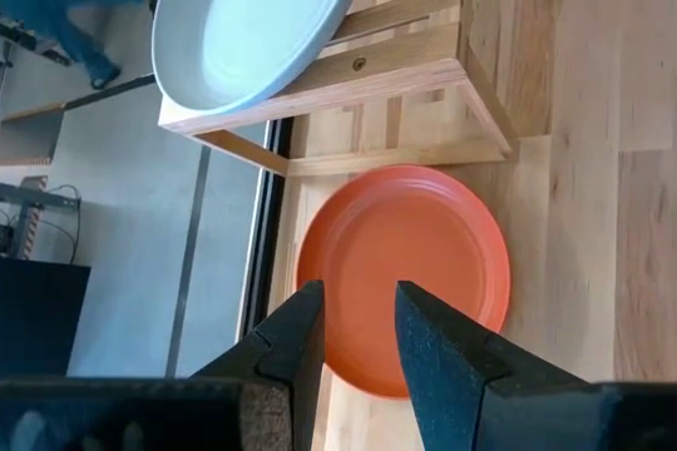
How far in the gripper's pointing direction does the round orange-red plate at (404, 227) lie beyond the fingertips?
0.254 meters
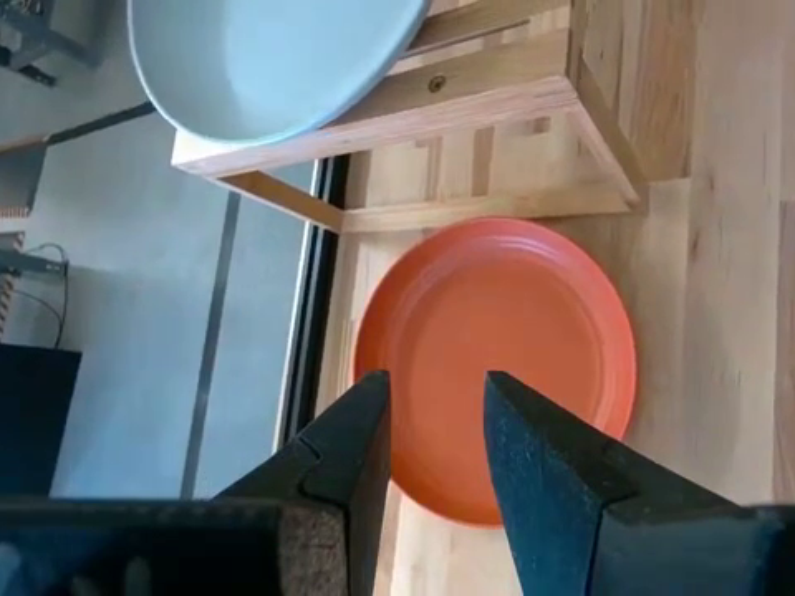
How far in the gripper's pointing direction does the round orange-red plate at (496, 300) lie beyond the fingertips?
0.254 meters
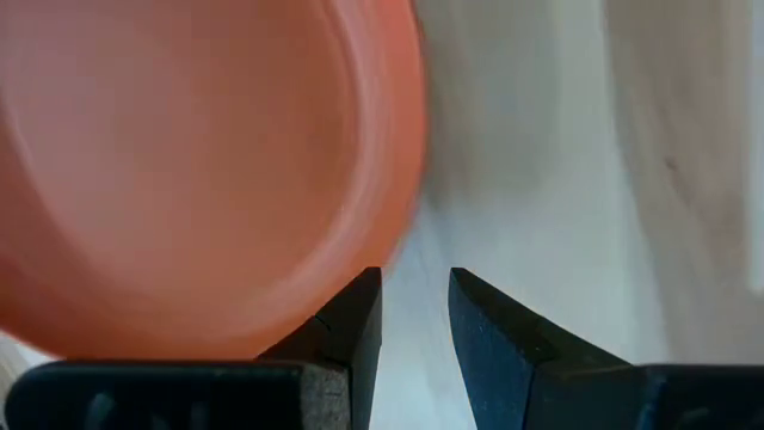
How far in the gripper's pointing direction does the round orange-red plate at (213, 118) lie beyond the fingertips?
0.051 meters
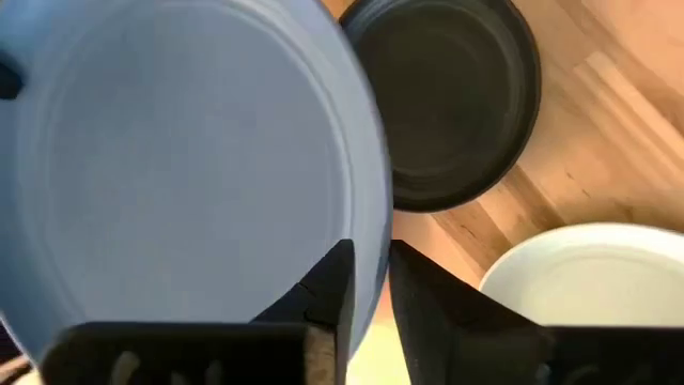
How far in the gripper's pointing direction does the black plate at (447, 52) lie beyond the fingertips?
0.215 meters
